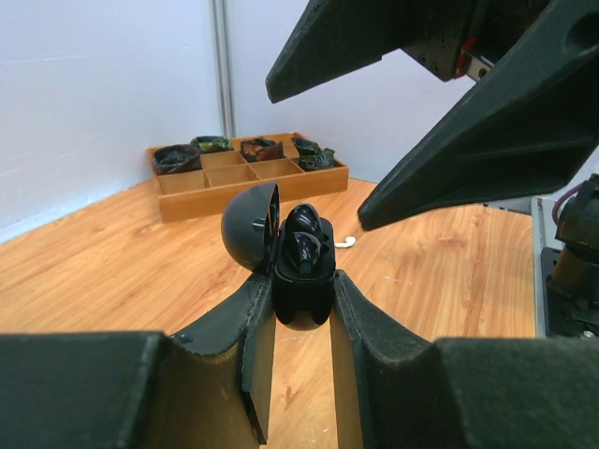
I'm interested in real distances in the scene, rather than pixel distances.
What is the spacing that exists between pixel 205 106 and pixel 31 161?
419mm

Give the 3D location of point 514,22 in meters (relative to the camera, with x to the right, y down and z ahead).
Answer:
(0.085, -0.084, 0.147)

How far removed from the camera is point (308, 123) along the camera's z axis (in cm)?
87.4

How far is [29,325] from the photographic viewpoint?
399mm

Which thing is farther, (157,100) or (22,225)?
(157,100)

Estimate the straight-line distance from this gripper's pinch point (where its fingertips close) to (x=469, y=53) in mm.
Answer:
123

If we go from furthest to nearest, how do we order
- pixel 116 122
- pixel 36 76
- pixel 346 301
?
pixel 116 122 > pixel 36 76 > pixel 346 301

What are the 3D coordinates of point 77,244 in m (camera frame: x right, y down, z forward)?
(-0.340, 0.025, 0.539)

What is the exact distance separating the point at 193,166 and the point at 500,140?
2.028 ft

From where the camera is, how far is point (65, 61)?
23.03 inches

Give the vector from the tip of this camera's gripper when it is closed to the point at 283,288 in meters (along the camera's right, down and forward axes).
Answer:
(-0.006, 0.000, -0.037)

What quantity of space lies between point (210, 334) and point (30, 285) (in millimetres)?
503

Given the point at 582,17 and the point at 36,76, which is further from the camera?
the point at 36,76

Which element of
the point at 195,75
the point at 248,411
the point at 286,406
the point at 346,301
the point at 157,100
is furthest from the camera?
the point at 195,75

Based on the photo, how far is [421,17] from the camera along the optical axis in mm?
171

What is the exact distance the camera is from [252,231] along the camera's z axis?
113 millimetres

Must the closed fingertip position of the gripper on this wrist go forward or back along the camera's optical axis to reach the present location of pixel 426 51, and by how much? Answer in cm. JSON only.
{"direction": "forward", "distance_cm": 2.9}

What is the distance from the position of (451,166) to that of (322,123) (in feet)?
2.528

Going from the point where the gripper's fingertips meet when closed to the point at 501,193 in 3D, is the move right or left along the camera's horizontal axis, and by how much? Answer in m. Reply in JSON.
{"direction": "right", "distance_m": 0.073}

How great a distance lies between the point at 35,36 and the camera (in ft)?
1.768

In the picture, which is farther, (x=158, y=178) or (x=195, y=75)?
(x=195, y=75)

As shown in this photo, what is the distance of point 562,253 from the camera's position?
438 millimetres

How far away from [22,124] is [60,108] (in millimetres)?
65

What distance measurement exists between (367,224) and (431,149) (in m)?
0.032

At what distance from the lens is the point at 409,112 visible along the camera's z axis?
0.755m

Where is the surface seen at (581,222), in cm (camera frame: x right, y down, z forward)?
(29.5, -0.6, 38.5)

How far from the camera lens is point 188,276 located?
1.574 feet
